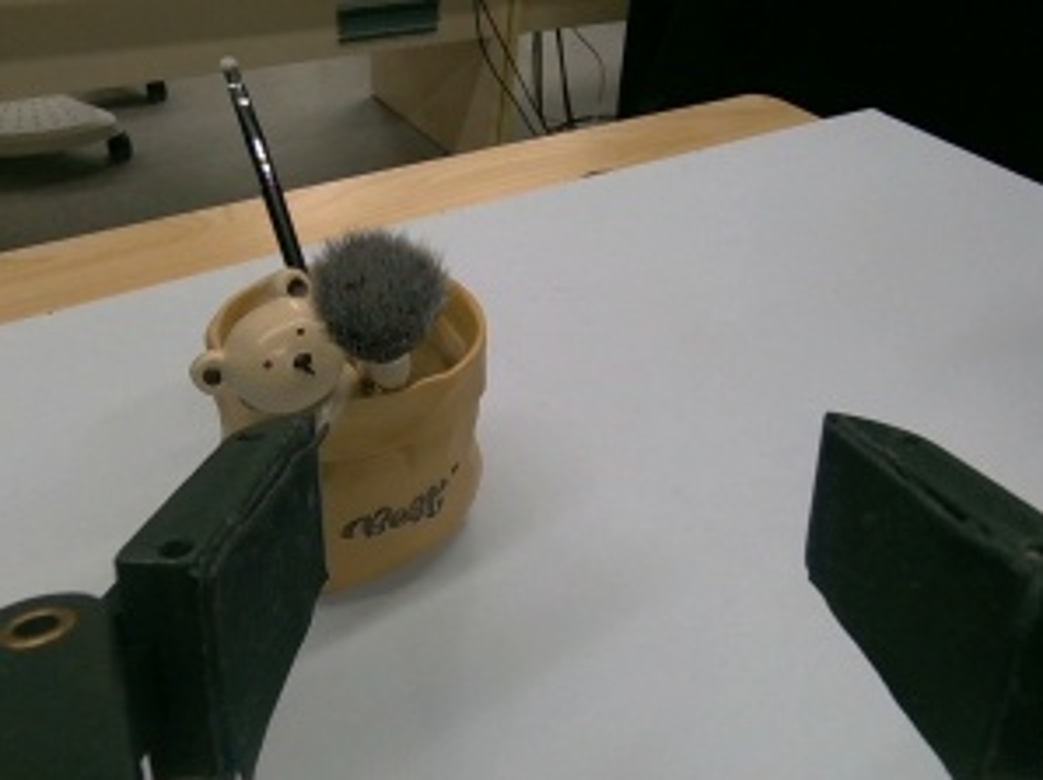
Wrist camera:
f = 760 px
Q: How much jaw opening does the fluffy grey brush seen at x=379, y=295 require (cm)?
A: Close to 2 centimeters.
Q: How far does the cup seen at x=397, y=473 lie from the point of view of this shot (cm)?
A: Looks like 21 centimeters.
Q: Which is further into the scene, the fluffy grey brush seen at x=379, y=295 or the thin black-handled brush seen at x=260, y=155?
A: The thin black-handled brush is further away.
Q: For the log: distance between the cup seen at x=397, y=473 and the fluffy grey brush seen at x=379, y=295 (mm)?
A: Just about 83 millimeters.
